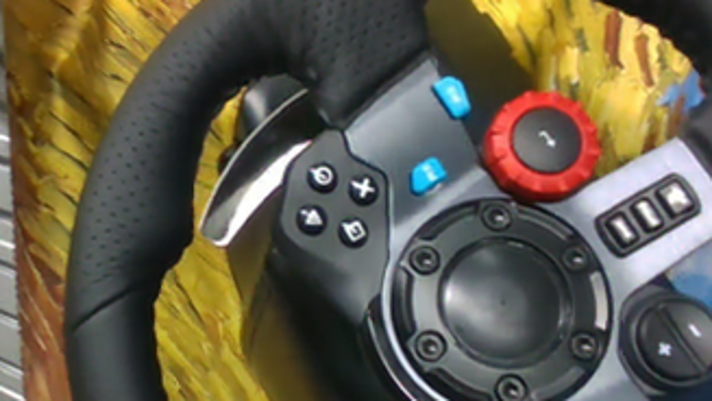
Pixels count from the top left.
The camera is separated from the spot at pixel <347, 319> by thirty-three centimetres.
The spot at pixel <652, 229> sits thirty-three centimetres from the camera.
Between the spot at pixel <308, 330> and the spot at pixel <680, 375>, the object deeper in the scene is the spot at pixel <308, 330>.
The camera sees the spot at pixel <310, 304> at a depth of thirty-seven centimetres.
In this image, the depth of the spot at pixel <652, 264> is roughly thirty-three centimetres.
